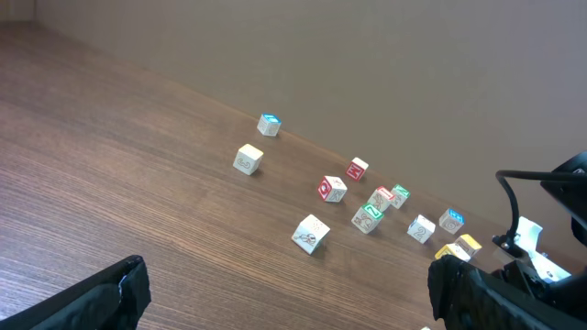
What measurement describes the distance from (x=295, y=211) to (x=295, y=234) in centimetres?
5.9

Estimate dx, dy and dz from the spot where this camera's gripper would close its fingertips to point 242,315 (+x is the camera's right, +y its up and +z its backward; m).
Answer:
(-0.044, -0.096, -0.161)

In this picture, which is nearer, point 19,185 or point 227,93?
point 19,185

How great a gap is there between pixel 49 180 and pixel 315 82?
1.428 ft

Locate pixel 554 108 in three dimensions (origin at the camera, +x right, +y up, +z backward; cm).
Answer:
(48.2, 10.6, -54.7)

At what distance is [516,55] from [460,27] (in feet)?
0.37

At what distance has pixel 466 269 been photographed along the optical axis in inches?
3.25

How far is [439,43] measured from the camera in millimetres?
517

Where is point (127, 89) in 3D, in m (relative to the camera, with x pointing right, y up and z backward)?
(-0.280, 0.128, -0.493)

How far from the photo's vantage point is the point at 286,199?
0.42 meters

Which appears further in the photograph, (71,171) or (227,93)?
(227,93)

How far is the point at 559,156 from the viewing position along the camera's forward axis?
587 millimetres

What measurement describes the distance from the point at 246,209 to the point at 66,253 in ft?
0.60

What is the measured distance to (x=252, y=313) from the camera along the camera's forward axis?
26.2 cm

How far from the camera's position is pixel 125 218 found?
286 millimetres

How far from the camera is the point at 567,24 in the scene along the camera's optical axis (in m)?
0.48

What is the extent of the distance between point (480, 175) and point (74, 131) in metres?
0.71

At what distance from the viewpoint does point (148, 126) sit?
43.1 centimetres

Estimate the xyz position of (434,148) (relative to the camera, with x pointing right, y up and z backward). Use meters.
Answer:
(0.285, 0.036, -0.607)

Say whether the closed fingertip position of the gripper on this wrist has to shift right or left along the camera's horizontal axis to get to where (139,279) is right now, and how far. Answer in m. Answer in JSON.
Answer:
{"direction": "left", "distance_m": 0.047}

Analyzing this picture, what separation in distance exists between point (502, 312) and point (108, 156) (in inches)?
15.24

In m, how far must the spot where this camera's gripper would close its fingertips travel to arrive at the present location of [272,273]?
0.23

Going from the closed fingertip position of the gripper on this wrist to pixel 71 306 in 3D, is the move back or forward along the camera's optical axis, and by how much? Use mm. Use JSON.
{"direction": "back", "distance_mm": 31}

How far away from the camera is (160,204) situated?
320 millimetres

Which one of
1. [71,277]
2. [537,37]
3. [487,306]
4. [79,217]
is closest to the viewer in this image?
[487,306]

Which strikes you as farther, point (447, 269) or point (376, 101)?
point (376, 101)

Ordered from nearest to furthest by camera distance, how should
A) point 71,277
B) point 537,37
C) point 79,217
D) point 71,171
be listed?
point 71,277 → point 79,217 → point 71,171 → point 537,37
